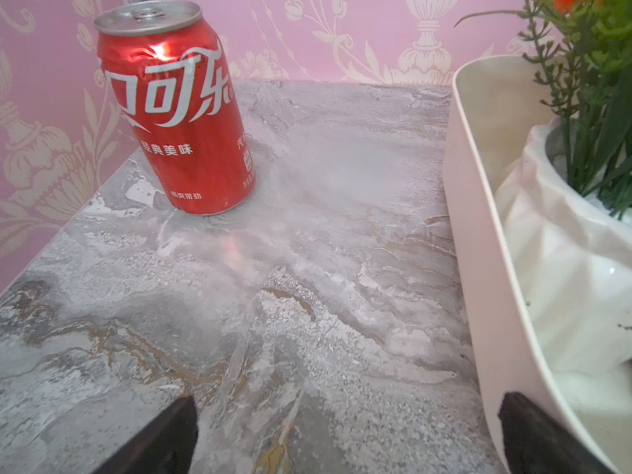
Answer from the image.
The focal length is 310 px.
At what distance from the camera does point [628, 454] appear in centimetres?
roughly 12.0 cm
At what distance from the camera does point [310, 15] appear in centimetres?
roughly 37.1 cm
At what distance from the camera does point [428, 283] appear in centimetres?
roughly 18.7 cm
At what distance from the camera does point [407, 86] appear in centimetres?
roughly 35.8 cm
At what distance from the camera does point [535, 405] appear in centimetres?
roughly 8.0 cm
